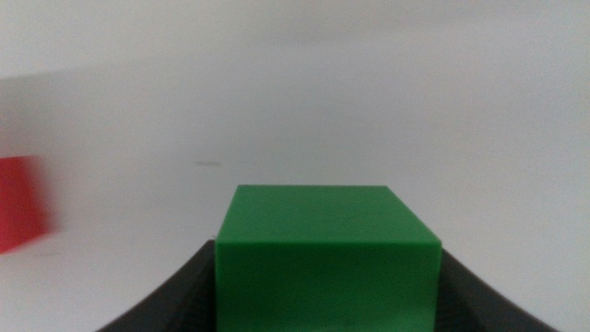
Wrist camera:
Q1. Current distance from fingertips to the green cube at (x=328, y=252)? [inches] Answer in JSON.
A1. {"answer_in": 0.8}

